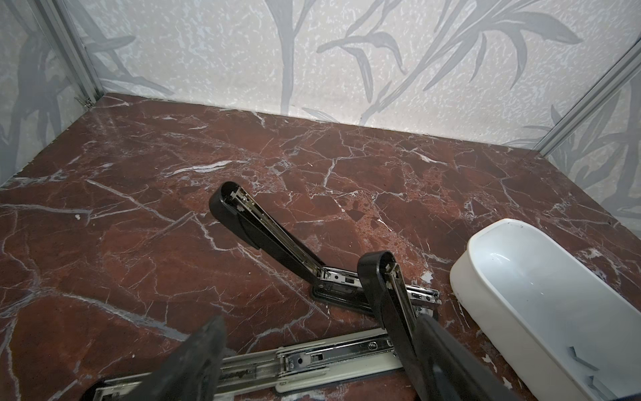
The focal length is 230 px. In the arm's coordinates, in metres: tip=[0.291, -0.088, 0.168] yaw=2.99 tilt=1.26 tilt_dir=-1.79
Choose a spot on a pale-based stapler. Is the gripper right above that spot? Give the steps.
Pale-based stapler: pixel (312, 368)
Spot straight below the gripper: (281, 389)
Error right in the image ≈ 0.024 m
Error up in the image ≈ 0.012 m
Image right, in the arm's axes = (cos(yaw), sin(yaw)) = (cos(2.99), sin(2.99)) = (-0.989, 0.151)
Image up, in the arm's axes = (-sin(yaw), cos(yaw)) = (-0.151, -0.989)
Move = error right × image right + error up × image up = 0.024 × (-0.989, 0.151) + 0.012 × (-0.151, -0.989) = (-0.026, -0.008) m
Goal = tip + move = (0.291, -0.088) + (-0.026, -0.008) = (0.265, -0.096) m
Length of the move = √((-0.026)² + (-0.008)²) = 0.027 m
Lined up (within 0.02 m)? 0.027 ≥ 0.02, so no
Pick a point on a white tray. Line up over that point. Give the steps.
White tray: pixel (486, 263)
Spot straight below the gripper: (281, 389)
Error right in the image ≈ 0.302 m
Error up in the image ≈ 0.148 m
Image right, in the arm's axes = (cos(yaw), sin(yaw)) = (cos(2.99), sin(2.99)) = (-0.989, 0.151)
Image up, in the arm's axes = (-sin(yaw), cos(yaw)) = (-0.151, -0.989)
Move = error right × image right + error up × image up = 0.302 × (-0.989, 0.151) + 0.148 × (-0.151, -0.989) = (-0.321, -0.101) m
Goal = tip + move = (0.291, -0.088) + (-0.321, -0.101) = (-0.030, -0.189) m
Length of the move = √((-0.321)² + (-0.101)²) = 0.337 m
Already lined up (within 0.02 m)? 0.337 ≥ 0.02, so no
